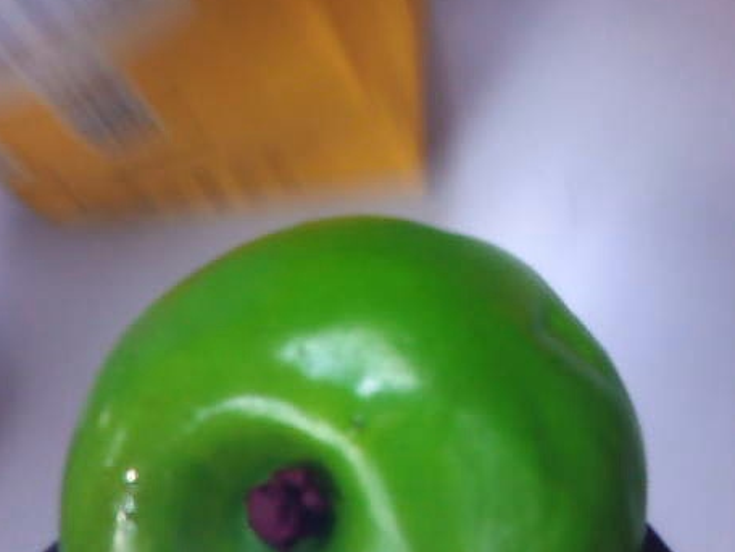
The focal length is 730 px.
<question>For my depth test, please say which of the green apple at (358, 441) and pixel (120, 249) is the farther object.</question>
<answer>Pixel (120, 249).</answer>
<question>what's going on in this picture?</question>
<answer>a shiny green apple-like fruit with a dark stem fills the foreground, with a blurry orange-yellow box-like object behind it on a pale surface.</answer>
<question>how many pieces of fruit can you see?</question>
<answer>there's just one.</answer>
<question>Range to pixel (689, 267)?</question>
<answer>Approx. 229 millimeters.</answer>
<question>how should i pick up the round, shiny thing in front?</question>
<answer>gently, gripping it around the sides</answer>
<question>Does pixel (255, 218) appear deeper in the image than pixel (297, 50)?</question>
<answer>Yes.</answer>
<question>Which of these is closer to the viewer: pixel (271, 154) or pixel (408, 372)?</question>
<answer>Pixel (408, 372).</answer>
